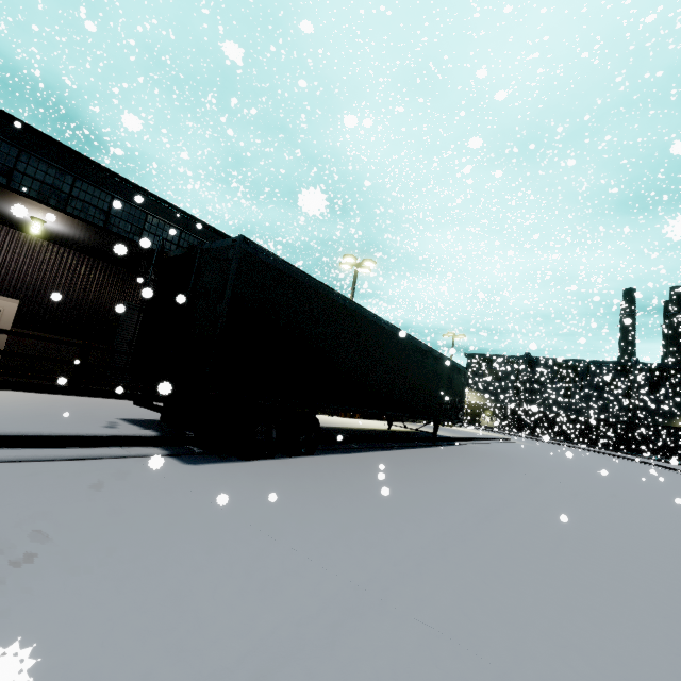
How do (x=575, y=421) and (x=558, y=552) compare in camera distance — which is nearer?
(x=558, y=552)

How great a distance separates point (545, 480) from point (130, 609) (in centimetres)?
1110

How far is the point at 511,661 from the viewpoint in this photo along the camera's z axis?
6.87 feet

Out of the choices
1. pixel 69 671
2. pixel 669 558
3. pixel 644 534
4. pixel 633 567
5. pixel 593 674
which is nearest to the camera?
pixel 69 671

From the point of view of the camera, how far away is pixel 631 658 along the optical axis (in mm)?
2311

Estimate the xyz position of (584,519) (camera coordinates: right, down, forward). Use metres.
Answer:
(4.29, 3.15, 5.99)

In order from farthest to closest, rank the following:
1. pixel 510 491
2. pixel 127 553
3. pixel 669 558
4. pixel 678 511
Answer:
1. pixel 678 511
2. pixel 510 491
3. pixel 669 558
4. pixel 127 553

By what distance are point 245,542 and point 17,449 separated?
142 inches

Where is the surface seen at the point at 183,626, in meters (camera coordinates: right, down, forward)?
(-0.89, 1.62, 1.93)

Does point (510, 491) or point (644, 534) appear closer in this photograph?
point (644, 534)

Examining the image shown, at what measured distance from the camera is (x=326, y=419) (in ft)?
52.0

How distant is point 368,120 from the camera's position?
5.61m

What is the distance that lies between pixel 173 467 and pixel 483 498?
5398mm

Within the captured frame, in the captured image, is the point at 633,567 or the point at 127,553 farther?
the point at 633,567

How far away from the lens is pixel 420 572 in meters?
3.02

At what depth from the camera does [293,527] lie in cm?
356

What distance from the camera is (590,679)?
2045 mm

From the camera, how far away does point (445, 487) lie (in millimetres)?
6703

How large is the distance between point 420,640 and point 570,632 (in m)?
1.26

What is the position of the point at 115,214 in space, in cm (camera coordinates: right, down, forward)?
(-850, -476, 1286)

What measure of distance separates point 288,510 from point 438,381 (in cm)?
1146

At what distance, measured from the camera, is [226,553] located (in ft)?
9.18

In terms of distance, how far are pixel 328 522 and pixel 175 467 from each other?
8.55ft
